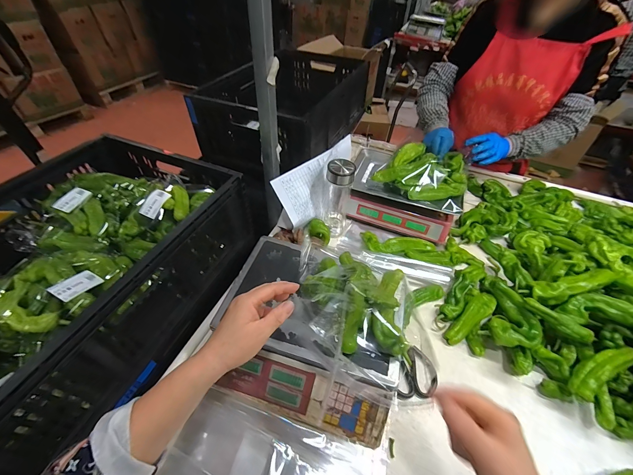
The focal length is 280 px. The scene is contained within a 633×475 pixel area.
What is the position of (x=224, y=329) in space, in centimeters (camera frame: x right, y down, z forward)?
(-10.6, 10.6, 31.8)

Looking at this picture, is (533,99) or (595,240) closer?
(595,240)

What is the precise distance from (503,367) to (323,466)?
416 mm

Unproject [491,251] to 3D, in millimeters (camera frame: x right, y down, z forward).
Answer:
(501, 40, 792)

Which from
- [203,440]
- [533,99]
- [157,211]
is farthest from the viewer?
[533,99]

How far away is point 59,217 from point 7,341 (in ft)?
0.850

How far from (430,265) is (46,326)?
0.758 metres

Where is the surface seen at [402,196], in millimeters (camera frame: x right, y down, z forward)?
(246, -118, 786)

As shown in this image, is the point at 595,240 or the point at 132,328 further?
the point at 595,240

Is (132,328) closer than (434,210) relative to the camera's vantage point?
Yes

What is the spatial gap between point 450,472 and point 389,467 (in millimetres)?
100

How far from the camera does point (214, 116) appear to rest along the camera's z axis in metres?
0.890

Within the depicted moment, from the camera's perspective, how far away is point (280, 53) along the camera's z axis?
121.2 centimetres

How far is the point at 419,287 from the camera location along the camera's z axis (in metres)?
0.670

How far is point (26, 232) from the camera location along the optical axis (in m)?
0.651

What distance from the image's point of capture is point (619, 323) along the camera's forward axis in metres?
0.556

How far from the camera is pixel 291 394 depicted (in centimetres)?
49.2

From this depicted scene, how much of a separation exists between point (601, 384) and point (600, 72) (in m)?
0.802

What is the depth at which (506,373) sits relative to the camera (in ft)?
1.892

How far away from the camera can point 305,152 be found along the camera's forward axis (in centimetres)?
81.6

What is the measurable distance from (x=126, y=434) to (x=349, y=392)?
12.76 inches

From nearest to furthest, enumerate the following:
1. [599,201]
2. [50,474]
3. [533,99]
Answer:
[50,474] → [533,99] → [599,201]

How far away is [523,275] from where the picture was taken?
0.652m
